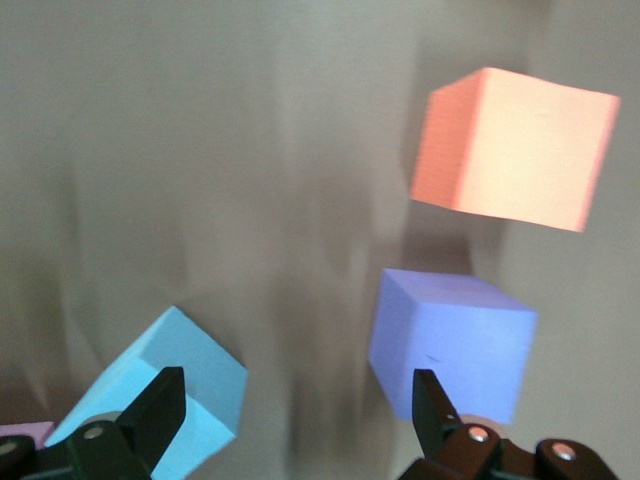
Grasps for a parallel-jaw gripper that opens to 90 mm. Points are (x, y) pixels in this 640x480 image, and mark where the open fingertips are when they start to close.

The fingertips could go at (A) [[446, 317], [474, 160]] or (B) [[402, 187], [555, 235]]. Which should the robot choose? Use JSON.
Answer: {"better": "B", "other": "finger_hits_object"}

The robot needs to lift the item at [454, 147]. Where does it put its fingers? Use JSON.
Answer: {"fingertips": [[479, 236], [520, 69]]}

